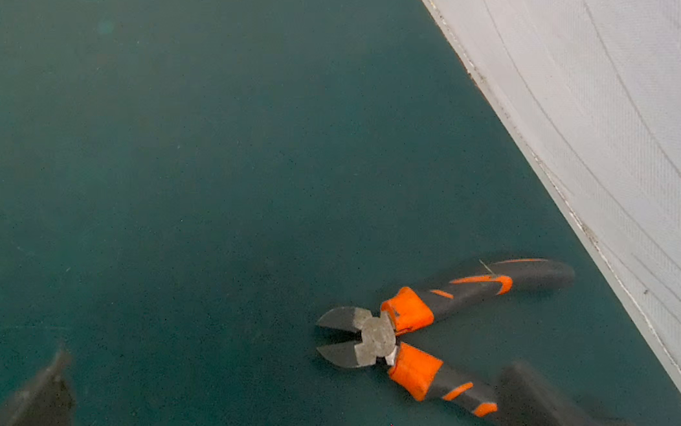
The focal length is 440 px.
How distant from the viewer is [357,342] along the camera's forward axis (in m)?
0.236

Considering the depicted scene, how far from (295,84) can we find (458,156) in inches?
5.17

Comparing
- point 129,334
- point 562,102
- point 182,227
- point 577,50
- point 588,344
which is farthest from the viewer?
point 562,102

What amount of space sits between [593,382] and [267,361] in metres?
0.178

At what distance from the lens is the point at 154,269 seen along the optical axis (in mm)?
238

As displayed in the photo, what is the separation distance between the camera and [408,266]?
0.919 ft

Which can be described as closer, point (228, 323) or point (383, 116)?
point (228, 323)

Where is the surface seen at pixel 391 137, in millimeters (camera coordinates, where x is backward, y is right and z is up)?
(-328, 37, 54)

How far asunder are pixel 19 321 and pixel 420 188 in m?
0.246

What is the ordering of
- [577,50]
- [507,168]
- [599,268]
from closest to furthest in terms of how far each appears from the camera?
1. [599,268]
2. [507,168]
3. [577,50]

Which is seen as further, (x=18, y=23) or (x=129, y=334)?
(x=18, y=23)

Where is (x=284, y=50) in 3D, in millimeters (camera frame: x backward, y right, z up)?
(-346, -46, 127)

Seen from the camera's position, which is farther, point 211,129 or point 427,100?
point 427,100

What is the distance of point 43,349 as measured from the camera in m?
0.206

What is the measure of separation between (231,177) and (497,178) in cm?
18.9

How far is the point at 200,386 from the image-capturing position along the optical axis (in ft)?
0.718

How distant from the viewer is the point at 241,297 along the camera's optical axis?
0.244 m

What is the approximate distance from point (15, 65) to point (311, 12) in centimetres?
24.3

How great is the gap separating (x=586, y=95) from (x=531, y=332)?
192mm

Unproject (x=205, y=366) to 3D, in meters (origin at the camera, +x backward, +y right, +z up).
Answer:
(-0.223, -0.068, -0.070)

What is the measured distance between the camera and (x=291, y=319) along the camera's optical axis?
0.246m

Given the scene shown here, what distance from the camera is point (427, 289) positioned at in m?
0.276

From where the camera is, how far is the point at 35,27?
0.970 ft
